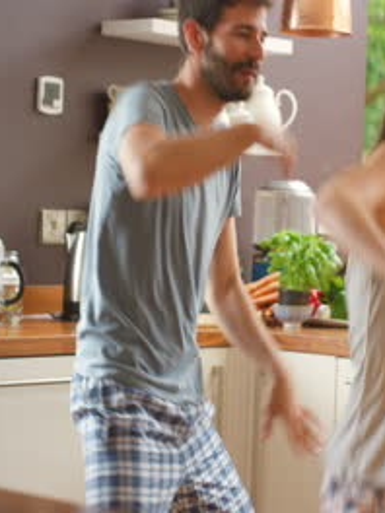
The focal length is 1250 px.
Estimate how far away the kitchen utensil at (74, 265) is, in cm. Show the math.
Edges: (76, 220), (70, 321)
True size ≈ 28.8 cm
Size in the image = √((76 - 70)² + (321 - 220)²) = 101 px
Distance = focal length · true size / size in the image = 1250 · 28.8 / 101 = 356.4 cm
